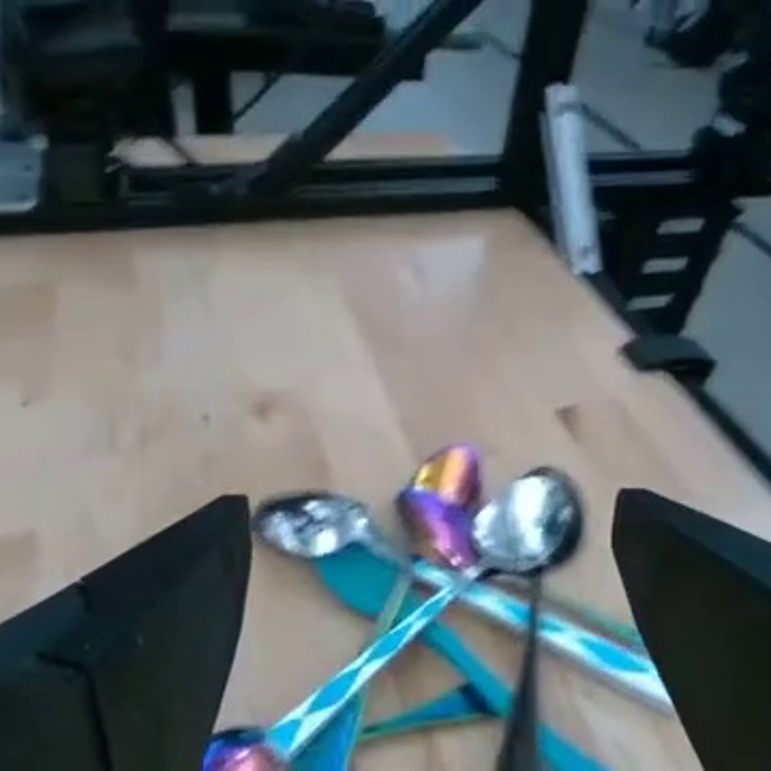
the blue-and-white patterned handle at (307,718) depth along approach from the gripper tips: 0.09m.
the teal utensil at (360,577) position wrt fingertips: Left: 0.01m; down: 0.13m; forward: 0.16m.
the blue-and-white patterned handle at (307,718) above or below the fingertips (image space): Below.
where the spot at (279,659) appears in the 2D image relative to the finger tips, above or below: Below.
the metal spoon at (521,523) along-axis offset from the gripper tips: 0.19m.
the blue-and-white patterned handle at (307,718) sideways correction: Left: 0.03m.
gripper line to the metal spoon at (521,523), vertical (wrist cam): Down: 0.11m.
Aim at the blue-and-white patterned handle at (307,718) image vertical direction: Down.
